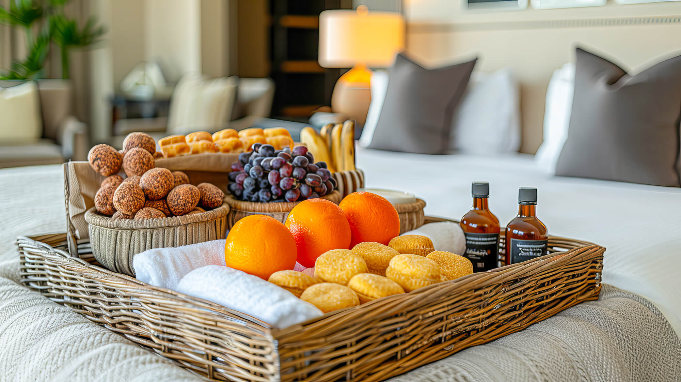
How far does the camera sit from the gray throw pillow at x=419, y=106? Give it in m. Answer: 3.594 m
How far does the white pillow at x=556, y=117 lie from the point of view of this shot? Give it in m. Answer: 3.283 m
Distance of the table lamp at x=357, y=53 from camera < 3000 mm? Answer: no
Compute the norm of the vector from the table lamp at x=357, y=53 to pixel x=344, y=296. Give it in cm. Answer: 303.3 cm
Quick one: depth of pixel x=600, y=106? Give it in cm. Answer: 286.3 cm
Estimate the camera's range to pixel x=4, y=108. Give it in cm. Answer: 494.2 cm
